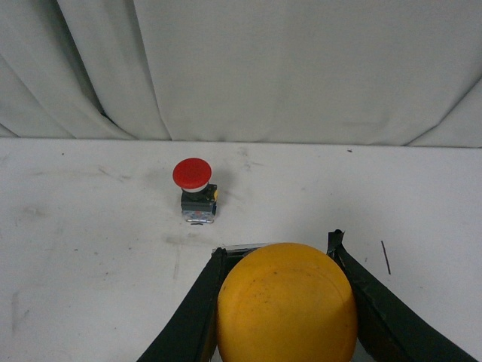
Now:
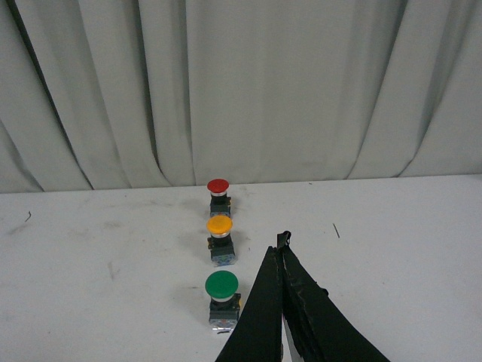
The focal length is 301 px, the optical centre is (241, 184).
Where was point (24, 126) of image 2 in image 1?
out of view
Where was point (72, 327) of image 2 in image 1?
out of view
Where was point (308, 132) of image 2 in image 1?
[368, 71]
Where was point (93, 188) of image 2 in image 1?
[17, 136]
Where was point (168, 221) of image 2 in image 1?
[118, 212]
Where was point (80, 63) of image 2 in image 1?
out of view
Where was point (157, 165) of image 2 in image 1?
[100, 112]
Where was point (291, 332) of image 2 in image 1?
on the gripper
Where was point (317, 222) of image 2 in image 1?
[357, 235]
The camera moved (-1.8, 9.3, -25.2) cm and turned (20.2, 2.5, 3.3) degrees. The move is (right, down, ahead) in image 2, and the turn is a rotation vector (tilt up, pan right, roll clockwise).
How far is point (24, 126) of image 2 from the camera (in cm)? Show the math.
Match in image 1: out of view, so can't triangulate
Estimated depth ≈ 55.8 cm
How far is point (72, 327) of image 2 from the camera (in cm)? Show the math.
Match in image 1: out of view, so can't triangulate
Estimated depth ≈ 39.0 cm
